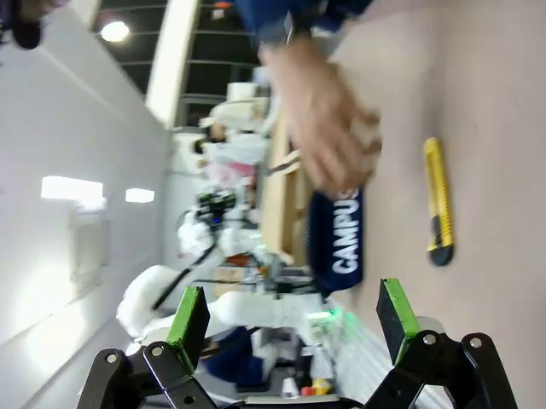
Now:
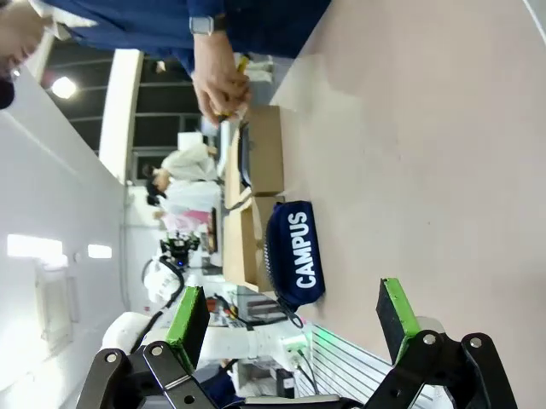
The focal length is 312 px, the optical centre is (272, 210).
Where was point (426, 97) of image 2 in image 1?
[518, 86]
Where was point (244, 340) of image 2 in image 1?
[269, 309]
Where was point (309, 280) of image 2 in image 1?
[347, 265]
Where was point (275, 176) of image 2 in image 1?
hidden
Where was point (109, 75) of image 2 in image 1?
[162, 21]
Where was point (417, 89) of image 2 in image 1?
[507, 73]
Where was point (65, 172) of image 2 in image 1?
[110, 116]
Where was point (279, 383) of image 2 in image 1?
[299, 349]
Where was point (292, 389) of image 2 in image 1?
[311, 357]
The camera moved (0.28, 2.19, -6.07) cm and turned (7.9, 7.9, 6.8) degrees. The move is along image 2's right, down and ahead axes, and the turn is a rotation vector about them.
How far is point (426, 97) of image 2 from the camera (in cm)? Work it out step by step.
Match in image 1: (518, 86)
Lens distortion: too large to triangulate
Depth by eye: about 29.3 cm
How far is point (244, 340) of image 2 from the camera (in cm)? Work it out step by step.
Match in image 1: (269, 309)
Lens distortion: too large to triangulate
Depth by eye: about 97.0 cm
